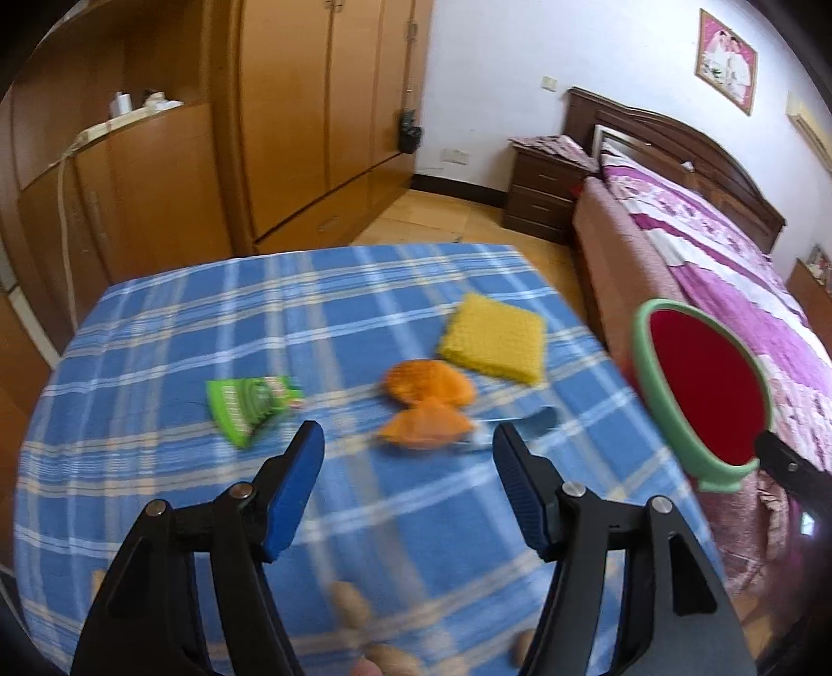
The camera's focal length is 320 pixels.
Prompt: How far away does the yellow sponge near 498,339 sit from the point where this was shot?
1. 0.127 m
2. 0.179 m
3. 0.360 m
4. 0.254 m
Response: 4

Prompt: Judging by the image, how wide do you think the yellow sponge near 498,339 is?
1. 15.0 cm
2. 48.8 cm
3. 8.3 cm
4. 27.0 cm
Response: 3

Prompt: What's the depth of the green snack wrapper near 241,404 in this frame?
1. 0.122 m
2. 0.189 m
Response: 2

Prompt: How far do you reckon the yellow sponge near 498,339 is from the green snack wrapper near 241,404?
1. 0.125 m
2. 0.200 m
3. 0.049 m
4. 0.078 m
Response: 2

